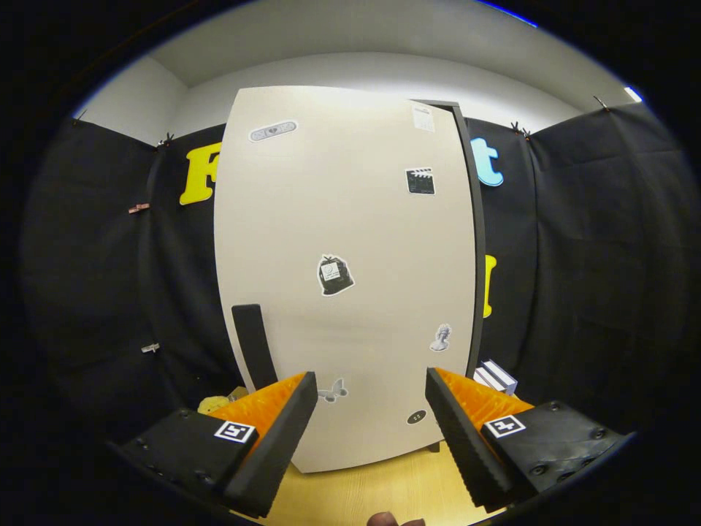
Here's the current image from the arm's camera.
(1) In this picture, how far from the camera is point (x=547, y=176)?
1: 462 mm
2: 1245 mm
3: 759 mm
Solution: 3
(2) Tell me the distance between the camera and point (x=529, y=385).
1: 804 mm
2: 369 mm
Solution: 1
(3) Of point (x=223, y=324) and point (x=273, y=426), which is a longer way from the camera?
1: point (x=223, y=324)
2: point (x=273, y=426)
Solution: 1
(4) How far back from the lens is point (x=436, y=245)?
1: 1263 mm
2: 615 mm
3: 146 mm
4: 299 mm
Solution: 4
(5) In three-dimensional space, how far apart are point (x=223, y=324) and point (x=273, y=426)?
1: 841 mm
2: 1282 mm
3: 552 mm
4: 1954 mm
Solution: 1
(6) Check: point (x=482, y=123) nearer than 1700 mm to camera?
1: No
2: Yes
Solution: 2
(7) Report the depth value at point (x=564, y=288).
1: 1723 mm
2: 1108 mm
3: 712 mm
4: 2679 mm
Solution: 3
